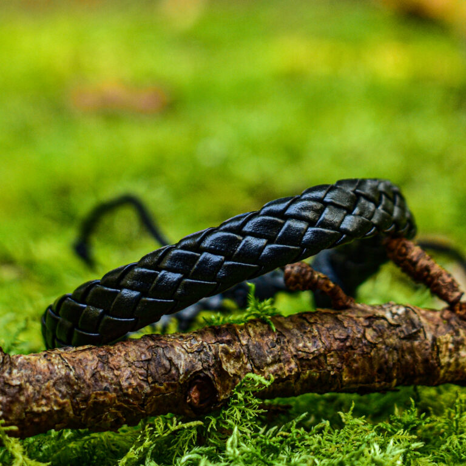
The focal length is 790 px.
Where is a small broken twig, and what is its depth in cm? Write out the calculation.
Location: (423, 269)
Opposite edges: (386, 238), (460, 299)
Apparent size = √((460 − 386)² + (299 − 238)²) = 96 px
Physical size ≈ 1.8 cm
Distance from the camera = focal length × physical size ÷ apparent size = 790 × 1.8 ÷ 96 = 14.8 cm
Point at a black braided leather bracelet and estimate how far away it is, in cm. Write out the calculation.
Location: (227, 258)
Opposite edges: (45, 327), (400, 194)
Apparent size = √((400 − 45)² + (327 − 194)²) = 379 px
Physical size ≈ 6.7 cm
Distance from the camera = focal length × physical size ÷ apparent size = 790 × 6.7 ÷ 379 = 14.0 cm
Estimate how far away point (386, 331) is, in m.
0.147
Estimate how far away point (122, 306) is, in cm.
13.9
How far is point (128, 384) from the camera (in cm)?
13.3
